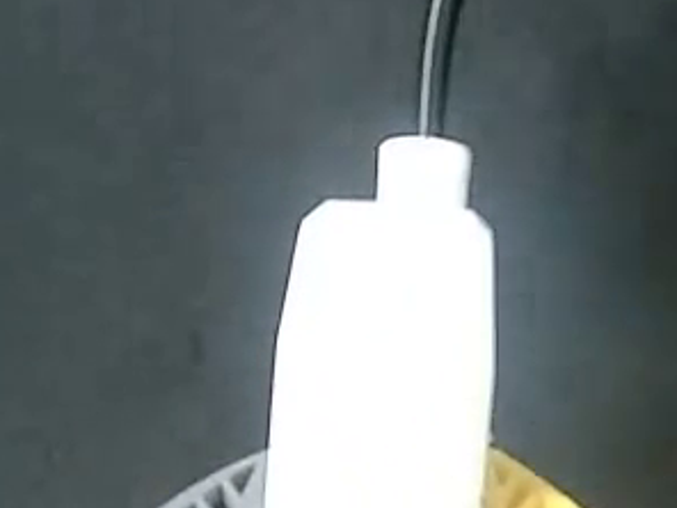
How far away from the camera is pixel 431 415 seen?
0.11 meters

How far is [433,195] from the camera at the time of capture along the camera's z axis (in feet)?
0.39

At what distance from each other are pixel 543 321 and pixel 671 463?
0.03 m

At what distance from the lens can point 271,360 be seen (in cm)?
20.3

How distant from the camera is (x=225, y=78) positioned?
0.662ft

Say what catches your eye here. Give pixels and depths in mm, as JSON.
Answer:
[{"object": "white plug", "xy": [378, 431], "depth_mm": 111}]

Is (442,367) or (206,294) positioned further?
(206,294)

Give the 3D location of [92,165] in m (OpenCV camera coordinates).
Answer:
(-0.049, -0.017, 0.210)

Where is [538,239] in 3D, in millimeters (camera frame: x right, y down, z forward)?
(36, -3, 187)

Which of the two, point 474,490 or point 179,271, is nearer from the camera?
point 474,490

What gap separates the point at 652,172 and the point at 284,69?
0.07 m

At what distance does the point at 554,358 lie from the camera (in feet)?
0.62

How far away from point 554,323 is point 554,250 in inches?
0.52

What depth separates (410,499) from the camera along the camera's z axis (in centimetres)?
11.0

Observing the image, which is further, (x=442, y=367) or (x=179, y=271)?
(x=179, y=271)

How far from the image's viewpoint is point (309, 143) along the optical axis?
19.8 cm

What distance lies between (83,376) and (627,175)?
114 mm

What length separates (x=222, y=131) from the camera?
0.665 feet
